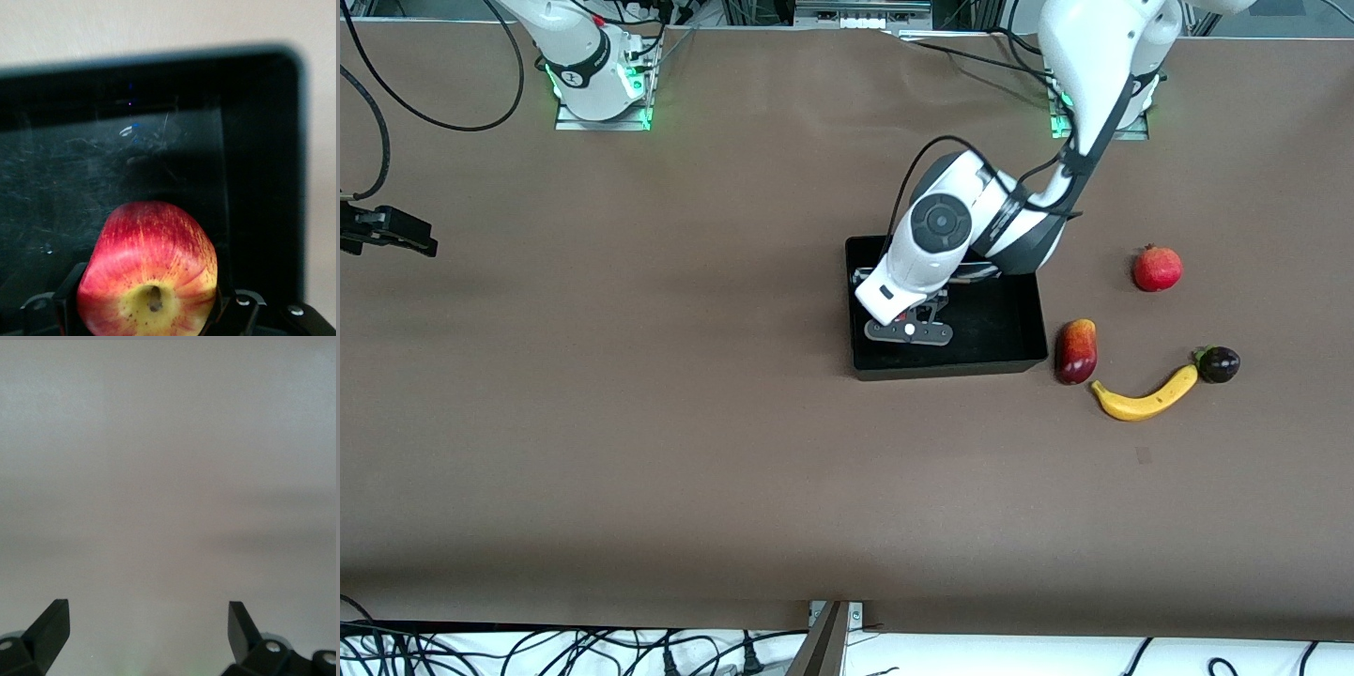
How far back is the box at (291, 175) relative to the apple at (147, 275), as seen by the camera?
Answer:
33 millimeters.
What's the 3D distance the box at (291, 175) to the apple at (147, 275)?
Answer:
93 millimeters.
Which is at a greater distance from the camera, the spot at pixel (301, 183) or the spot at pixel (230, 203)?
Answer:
The spot at pixel (230, 203).
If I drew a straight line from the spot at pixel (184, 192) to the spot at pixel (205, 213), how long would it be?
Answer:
27 millimeters.
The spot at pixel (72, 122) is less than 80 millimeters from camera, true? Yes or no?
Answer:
No.
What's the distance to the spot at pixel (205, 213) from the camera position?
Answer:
225 millimeters.
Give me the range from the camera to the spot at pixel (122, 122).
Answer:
204 millimeters.
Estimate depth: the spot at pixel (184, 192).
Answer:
220 millimeters.
